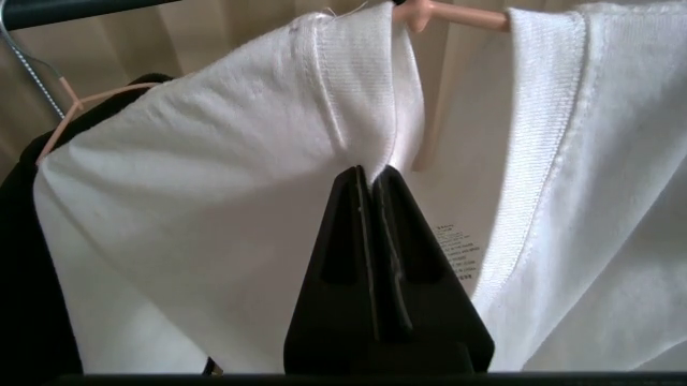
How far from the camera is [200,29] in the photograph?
0.53 m

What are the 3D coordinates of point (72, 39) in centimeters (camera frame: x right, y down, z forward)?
(-35.5, -20.5, 45.7)

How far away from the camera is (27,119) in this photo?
0.49 meters

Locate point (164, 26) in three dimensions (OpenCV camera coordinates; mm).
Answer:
(-254, -244, 501)

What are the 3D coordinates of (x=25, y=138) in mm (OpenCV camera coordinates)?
(-459, -80, 503)

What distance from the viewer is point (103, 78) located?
506 millimetres

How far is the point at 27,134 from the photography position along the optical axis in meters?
0.50

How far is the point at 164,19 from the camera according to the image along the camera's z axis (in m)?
0.49

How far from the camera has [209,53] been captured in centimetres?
56.0

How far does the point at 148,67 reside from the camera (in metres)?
0.53

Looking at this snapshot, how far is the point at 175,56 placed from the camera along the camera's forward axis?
0.54m

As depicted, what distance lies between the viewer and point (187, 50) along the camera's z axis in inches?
21.23
